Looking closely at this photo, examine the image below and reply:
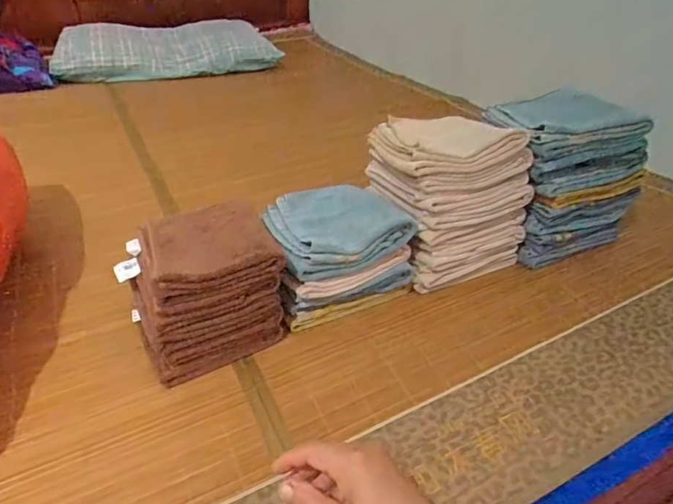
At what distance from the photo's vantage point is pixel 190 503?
1.427 ft

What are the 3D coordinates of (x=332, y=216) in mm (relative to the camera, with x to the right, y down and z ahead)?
(-5, -48, 645)

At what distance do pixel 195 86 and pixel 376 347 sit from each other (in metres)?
1.262

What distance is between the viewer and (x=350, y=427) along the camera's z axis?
0.504 meters

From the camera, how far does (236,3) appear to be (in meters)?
1.827

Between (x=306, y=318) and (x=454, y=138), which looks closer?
(x=306, y=318)

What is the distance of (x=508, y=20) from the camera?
1.104 m

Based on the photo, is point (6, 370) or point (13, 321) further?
point (13, 321)

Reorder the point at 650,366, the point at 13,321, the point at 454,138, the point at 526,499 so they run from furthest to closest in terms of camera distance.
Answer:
the point at 454,138 → the point at 13,321 → the point at 650,366 → the point at 526,499

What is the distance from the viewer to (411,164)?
59.4 centimetres

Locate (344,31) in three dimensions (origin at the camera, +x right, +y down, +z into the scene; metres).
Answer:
(0.029, -0.822, 1.797)

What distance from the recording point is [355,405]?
515 millimetres

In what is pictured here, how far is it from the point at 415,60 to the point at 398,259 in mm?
1084

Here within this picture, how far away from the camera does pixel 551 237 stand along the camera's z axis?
66.7 centimetres

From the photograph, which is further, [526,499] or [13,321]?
[13,321]

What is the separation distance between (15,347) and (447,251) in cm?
54.3

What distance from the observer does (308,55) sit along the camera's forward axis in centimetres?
165.7

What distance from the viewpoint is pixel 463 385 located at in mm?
528

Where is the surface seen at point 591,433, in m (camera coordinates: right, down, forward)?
(0.256, 0.182, 0.483)

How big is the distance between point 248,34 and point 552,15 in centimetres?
91.5

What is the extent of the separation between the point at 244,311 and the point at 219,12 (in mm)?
1673

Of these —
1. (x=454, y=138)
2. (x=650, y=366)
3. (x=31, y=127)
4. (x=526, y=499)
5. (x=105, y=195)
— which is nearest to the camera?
(x=526, y=499)

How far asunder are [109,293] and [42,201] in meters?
0.328
